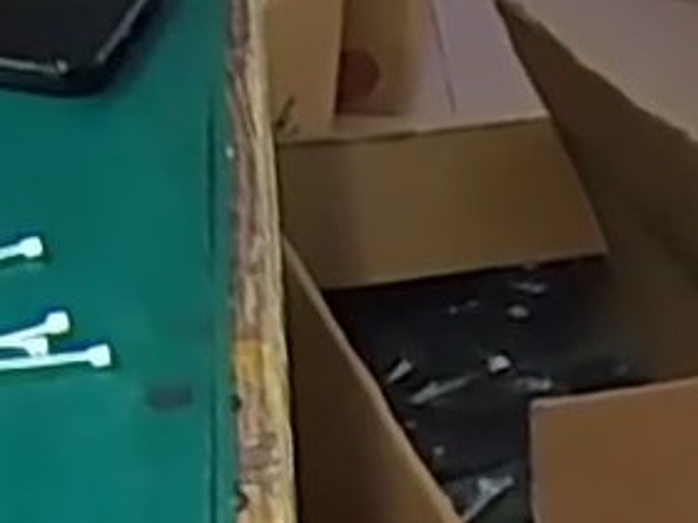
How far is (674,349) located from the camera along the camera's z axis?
138.9 centimetres

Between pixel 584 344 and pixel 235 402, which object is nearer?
pixel 235 402

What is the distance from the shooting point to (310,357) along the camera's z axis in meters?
1.052

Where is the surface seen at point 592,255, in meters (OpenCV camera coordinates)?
(0.208, -0.005, 1.395)

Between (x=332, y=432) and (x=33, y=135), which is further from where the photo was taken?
(x=332, y=432)

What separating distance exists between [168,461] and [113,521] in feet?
0.065

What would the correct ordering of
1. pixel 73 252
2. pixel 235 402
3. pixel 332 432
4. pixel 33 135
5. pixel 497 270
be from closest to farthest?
pixel 235 402
pixel 73 252
pixel 33 135
pixel 332 432
pixel 497 270

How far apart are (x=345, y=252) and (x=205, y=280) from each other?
89.9cm

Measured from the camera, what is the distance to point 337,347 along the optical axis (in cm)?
108.5

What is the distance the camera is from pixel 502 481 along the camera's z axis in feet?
3.902

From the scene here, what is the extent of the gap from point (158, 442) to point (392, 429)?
66.9 cm

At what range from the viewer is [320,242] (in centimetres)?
129.9

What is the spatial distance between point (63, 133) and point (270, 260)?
0.274 feet

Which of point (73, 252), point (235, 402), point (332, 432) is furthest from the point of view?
point (332, 432)

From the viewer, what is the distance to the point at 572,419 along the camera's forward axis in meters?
0.898

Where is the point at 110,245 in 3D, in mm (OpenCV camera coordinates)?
(-61, -4, 426)

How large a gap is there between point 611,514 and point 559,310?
0.494 meters

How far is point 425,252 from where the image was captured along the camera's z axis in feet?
4.412

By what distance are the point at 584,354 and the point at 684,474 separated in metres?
0.464

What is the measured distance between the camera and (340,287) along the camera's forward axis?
1.317 meters

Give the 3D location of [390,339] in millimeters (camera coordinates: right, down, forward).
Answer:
(34, 64, 1344)

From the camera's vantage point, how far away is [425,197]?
4.464 ft
